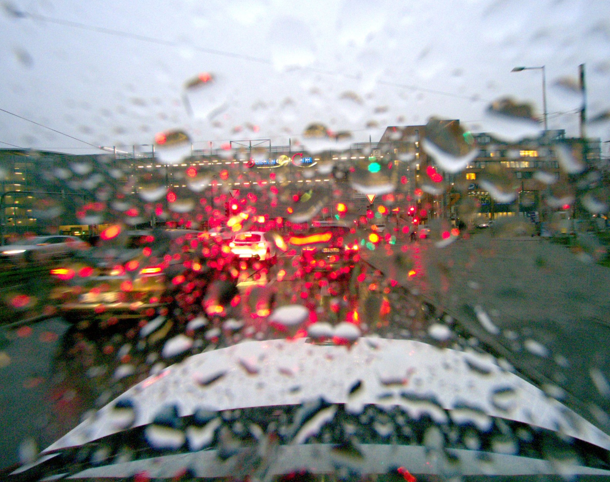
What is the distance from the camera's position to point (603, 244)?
12.7 meters

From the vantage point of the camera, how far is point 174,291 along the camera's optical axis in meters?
4.72

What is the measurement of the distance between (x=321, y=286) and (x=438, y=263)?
4890mm

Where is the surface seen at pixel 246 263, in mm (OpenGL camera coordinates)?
(-2405, -933, -12420)

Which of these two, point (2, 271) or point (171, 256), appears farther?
point (2, 271)

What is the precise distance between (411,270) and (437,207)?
52.0 meters

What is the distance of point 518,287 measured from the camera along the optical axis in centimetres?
597

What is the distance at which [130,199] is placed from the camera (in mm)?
79909

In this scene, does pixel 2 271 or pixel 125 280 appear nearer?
pixel 125 280

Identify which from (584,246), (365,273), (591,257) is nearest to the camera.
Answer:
(365,273)

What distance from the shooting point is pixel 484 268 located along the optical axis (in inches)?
343

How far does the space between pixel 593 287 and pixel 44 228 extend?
364 ft

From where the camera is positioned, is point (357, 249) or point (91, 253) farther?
point (357, 249)

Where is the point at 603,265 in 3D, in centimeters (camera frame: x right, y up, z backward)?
(830, -68, -751)

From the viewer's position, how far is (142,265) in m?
4.63

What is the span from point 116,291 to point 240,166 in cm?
1708

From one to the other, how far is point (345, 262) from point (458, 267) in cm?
390

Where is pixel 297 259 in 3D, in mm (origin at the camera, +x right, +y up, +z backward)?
(-189, -525, -8413)

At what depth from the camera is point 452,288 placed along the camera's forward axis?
6534 mm

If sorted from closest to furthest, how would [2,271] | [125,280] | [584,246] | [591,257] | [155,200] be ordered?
[125,280]
[591,257]
[584,246]
[2,271]
[155,200]

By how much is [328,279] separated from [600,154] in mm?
18033

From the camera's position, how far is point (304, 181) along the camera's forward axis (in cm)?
7570

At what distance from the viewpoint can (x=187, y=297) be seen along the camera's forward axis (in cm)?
500
